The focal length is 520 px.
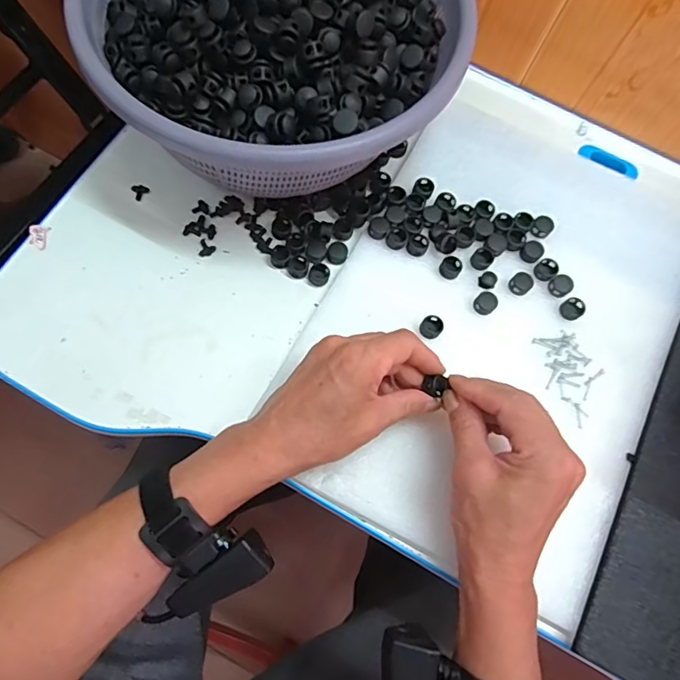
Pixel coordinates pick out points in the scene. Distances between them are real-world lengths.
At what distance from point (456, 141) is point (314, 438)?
1.035 ft

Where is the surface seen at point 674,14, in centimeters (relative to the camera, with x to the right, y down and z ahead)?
(25.5, -24.9, 44.9)

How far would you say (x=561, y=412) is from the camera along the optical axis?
410 mm

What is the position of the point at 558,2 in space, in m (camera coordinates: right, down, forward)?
(0.179, -0.279, 0.478)

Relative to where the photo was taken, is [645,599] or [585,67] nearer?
[645,599]

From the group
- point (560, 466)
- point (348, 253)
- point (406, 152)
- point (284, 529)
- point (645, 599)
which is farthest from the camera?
point (284, 529)

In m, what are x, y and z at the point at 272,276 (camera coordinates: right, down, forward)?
(-0.058, -0.052, 0.432)

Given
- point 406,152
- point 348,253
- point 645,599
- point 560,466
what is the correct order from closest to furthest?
1. point 560,466
2. point 645,599
3. point 348,253
4. point 406,152

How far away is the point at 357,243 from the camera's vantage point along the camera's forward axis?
1.468ft

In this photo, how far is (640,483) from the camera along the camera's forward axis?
0.392 metres

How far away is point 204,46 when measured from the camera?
36.8 centimetres

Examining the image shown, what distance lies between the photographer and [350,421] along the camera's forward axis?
332 millimetres

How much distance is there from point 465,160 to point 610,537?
12.86 inches

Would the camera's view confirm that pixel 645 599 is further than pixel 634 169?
No

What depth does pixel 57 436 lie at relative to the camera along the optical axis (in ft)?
3.473

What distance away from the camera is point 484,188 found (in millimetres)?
471

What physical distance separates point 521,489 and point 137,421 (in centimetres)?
26.7

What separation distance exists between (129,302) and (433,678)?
1.129ft

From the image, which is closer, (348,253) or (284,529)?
(348,253)

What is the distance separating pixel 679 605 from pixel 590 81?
443mm

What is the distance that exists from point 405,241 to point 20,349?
0.320 meters

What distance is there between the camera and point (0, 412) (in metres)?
0.987

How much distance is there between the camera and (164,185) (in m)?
0.451
